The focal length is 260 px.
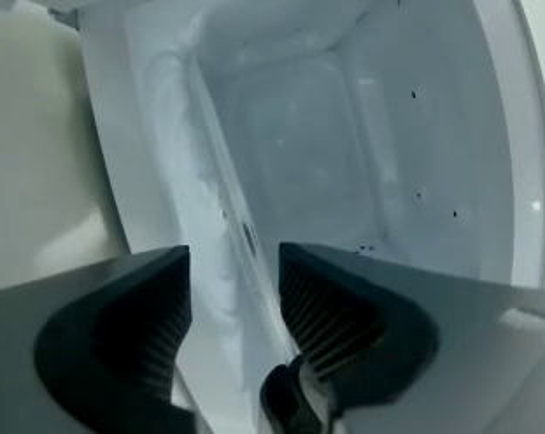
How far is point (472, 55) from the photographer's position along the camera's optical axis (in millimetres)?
104

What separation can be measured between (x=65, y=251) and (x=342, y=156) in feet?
1.074

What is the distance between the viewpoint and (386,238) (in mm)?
373

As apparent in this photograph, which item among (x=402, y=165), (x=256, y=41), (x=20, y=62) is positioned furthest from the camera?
(x=402, y=165)

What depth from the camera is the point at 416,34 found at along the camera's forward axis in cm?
14.0

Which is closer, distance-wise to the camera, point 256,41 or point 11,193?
point 11,193

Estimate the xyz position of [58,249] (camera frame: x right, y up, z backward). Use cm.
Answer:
(-9.9, -2.2, -10.8)

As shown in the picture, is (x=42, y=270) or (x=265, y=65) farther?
(x=265, y=65)

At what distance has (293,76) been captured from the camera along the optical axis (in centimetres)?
31.6

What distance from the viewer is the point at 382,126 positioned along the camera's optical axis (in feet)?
0.949

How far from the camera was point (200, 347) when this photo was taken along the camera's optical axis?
0.535 ft

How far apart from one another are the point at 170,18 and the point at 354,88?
0.855 feet

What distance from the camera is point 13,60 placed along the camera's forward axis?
72 millimetres

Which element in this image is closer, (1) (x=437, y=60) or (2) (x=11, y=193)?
(2) (x=11, y=193)

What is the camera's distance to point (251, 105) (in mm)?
331

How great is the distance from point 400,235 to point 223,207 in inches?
8.99

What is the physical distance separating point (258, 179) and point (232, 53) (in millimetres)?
174

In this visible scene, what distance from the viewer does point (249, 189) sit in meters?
0.369

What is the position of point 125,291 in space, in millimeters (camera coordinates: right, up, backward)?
(-39, -22, -69)

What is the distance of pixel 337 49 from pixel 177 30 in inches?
9.32

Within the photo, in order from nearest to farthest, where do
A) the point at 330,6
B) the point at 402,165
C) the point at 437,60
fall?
the point at 437,60
the point at 330,6
the point at 402,165

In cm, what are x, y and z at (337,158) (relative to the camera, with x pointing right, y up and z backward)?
(9.0, 7.7, -35.6)

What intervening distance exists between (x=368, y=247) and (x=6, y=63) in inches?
16.74
